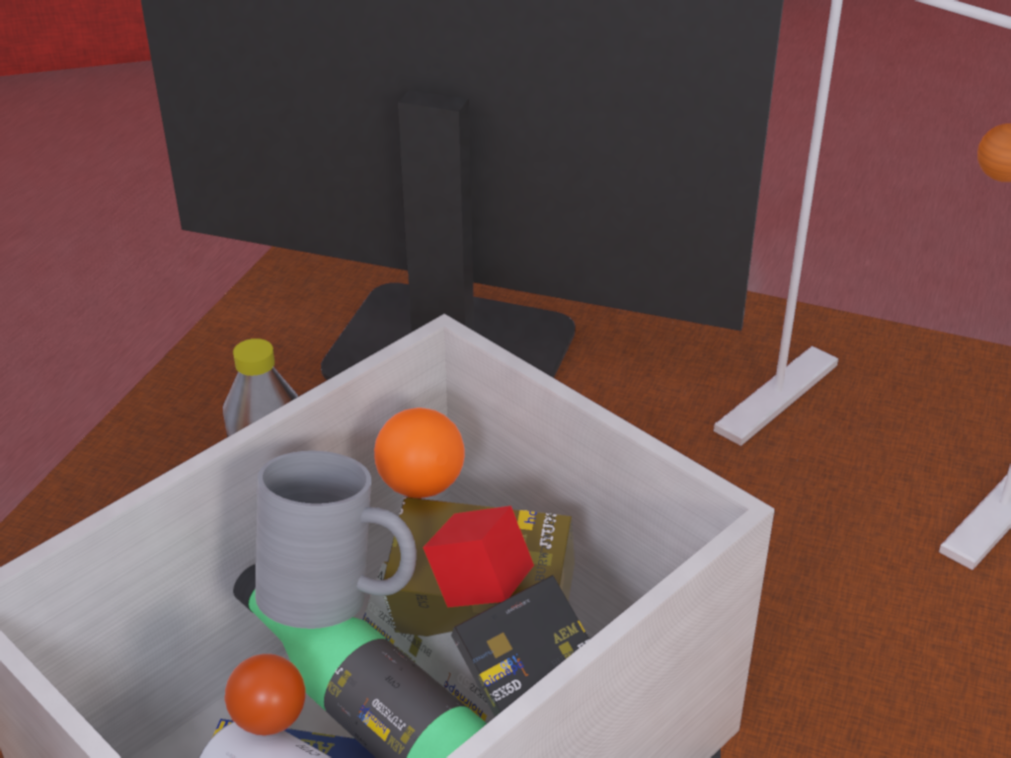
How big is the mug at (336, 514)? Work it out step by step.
Physical size ≈ 11.1 cm
Edges: (336, 453), (336, 624)
Size in the image = 624 - 453 = 171 px
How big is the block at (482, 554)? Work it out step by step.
Physical size ≈ 6.1 cm
Edges: (434, 574), (523, 539)
Size in the image = √((523 - 434)² + (574 - 539)²) = 96 px
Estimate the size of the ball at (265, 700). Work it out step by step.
Physical size ≈ 4.6 cm
Edges: (265, 653), (265, 734)
Size in the image = 734 - 653 = 81 px
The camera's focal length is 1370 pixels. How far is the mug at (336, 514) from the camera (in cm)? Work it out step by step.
Depth = focal length × physical size / size in the image = 1370 × 11.1 / 171 = 88.9 cm
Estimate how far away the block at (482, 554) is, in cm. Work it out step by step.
Depth = focal length × physical size / size in the image = 1370 × 6.1 / 96 = 87.1 cm
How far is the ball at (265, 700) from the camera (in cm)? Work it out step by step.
Depth = focal length × physical size / size in the image = 1370 × 4.6 / 81 = 77.8 cm
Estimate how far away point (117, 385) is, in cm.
242.4
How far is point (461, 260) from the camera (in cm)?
123.7
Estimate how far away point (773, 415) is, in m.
1.26
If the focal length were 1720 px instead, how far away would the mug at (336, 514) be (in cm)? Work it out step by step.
Depth = focal length × physical size / size in the image = 1720 × 11.1 / 171 = 111.6 cm
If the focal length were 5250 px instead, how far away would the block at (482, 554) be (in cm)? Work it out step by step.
Depth = focal length × physical size / size in the image = 5250 × 6.1 / 96 = 333.6 cm
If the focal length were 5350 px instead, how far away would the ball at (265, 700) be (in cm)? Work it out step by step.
Depth = focal length × physical size / size in the image = 5350 × 4.6 / 81 = 303.8 cm
